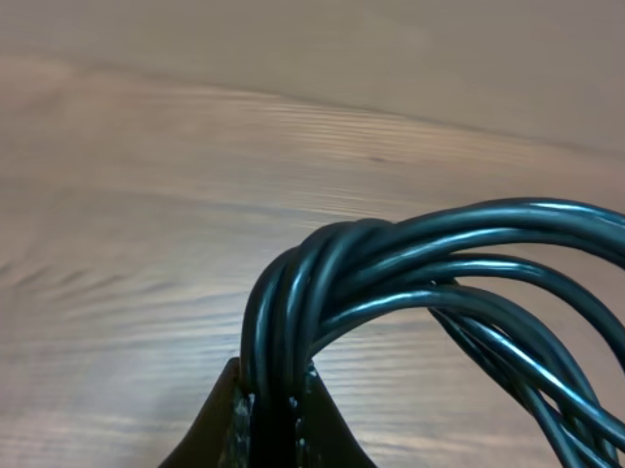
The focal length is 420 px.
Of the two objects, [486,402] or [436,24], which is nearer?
[486,402]

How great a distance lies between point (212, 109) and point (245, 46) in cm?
7.9

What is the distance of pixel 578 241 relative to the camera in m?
0.102

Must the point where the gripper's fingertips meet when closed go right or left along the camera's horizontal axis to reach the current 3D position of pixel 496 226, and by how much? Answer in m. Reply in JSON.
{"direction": "right", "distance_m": 0.050}

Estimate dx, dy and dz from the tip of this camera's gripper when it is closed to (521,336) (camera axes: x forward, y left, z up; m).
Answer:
(0.012, -0.059, 0.009)

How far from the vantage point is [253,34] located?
450mm

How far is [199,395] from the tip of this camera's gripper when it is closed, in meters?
0.284

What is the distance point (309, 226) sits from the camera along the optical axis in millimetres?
448

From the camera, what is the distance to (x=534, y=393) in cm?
11.1

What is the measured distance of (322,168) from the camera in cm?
48.8

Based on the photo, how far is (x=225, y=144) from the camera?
1.538 ft

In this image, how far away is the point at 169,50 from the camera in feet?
1.518

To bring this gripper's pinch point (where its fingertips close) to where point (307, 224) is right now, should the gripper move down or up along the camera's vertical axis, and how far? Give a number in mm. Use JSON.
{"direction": "up", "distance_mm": 44}

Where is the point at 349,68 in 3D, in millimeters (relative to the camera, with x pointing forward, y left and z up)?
(493, -42, 192)

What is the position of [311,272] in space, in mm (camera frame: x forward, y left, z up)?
(93, 0, -8)

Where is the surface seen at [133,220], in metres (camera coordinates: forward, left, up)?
(0.400, 0.175, 0.013)

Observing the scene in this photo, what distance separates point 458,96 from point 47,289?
0.498 meters

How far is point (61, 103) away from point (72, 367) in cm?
28.5

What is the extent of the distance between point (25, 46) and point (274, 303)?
528mm

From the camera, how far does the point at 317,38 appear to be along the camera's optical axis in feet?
1.502

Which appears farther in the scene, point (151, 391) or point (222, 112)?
point (222, 112)

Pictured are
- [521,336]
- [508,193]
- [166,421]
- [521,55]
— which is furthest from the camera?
[508,193]

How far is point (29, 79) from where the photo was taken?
442mm

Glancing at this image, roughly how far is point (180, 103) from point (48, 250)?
0.219 metres

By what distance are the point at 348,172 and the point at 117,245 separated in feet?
0.860

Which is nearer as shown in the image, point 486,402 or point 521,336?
point 521,336

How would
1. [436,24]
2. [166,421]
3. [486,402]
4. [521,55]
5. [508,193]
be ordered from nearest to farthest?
[166,421]
[486,402]
[436,24]
[521,55]
[508,193]
